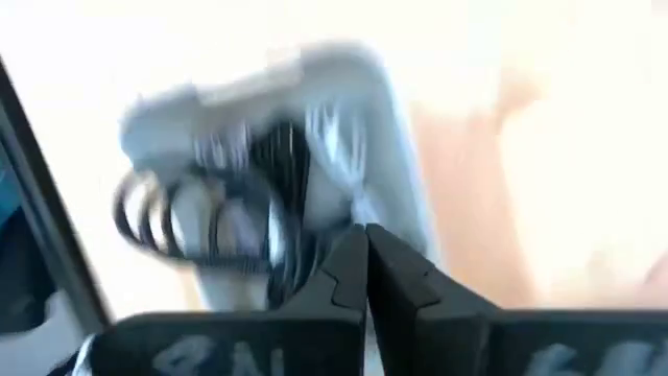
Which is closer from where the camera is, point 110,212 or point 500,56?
point 500,56

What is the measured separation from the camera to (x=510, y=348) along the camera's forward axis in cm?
3.6

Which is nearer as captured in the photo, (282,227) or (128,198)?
(282,227)

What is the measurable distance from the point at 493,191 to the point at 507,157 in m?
0.025

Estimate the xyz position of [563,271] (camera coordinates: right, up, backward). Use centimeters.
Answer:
(16.1, -5.8, -23.7)

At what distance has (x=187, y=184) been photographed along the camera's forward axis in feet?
0.775

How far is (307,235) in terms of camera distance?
8.89 inches

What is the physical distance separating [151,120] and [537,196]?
27.0cm

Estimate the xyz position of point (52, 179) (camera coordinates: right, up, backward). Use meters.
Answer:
(-0.214, 0.006, -0.257)

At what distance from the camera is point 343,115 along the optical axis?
22.2 centimetres

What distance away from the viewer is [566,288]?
239mm

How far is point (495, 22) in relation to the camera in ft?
0.688

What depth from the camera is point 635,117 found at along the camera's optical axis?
21.4cm

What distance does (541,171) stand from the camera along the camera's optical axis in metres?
0.225

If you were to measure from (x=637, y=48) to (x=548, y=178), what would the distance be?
0.091m

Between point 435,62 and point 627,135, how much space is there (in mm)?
132

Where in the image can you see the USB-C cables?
[199, 226]

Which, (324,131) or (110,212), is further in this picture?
(110,212)
